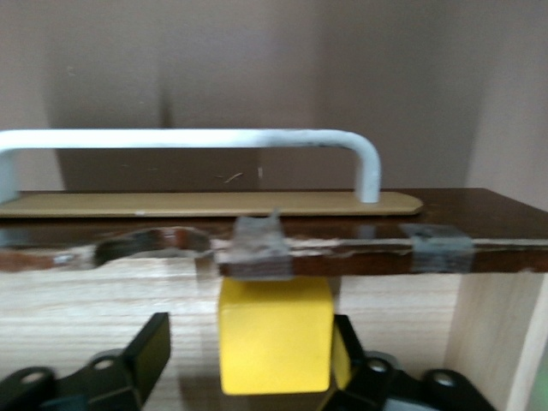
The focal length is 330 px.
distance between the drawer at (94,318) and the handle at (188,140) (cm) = 13.3
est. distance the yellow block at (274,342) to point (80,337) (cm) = 13.2
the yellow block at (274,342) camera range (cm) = 14.4
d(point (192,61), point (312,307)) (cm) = 21.4
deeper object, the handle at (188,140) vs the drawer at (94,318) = drawer
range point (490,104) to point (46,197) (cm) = 32.3
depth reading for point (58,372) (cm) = 20.8
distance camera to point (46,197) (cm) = 14.8
